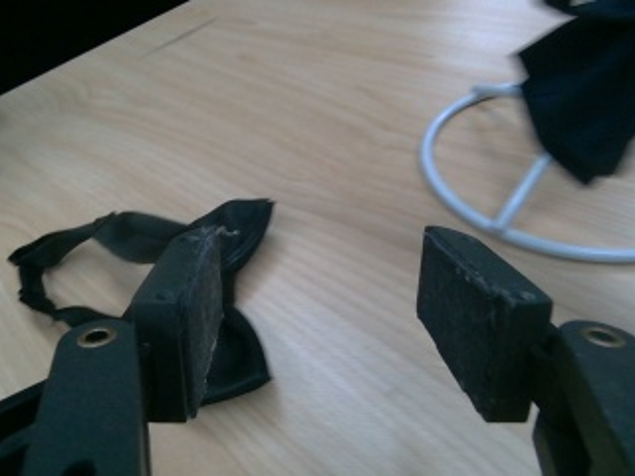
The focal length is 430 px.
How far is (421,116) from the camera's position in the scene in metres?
0.259

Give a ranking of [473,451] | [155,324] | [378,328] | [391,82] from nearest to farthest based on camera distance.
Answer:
1. [155,324]
2. [473,451]
3. [378,328]
4. [391,82]

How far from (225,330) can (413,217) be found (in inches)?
3.98

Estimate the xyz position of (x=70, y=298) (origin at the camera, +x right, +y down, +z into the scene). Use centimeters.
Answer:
(-11.6, 2.9, 19.5)

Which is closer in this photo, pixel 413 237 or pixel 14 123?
pixel 413 237

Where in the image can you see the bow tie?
(165,268)

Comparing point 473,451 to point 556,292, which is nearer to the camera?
point 473,451

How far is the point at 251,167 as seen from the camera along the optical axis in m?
0.246

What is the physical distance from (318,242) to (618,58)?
128 millimetres

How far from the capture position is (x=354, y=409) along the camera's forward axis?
148mm

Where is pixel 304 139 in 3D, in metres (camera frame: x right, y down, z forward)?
(-0.008, -0.059, 0.258)

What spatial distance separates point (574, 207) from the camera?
7.83 inches

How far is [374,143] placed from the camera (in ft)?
0.812

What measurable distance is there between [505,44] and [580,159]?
229 millimetres

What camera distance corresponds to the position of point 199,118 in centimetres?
29.1

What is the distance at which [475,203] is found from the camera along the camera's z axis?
207mm

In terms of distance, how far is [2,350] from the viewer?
0.585 ft

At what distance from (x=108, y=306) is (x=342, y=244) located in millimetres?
110
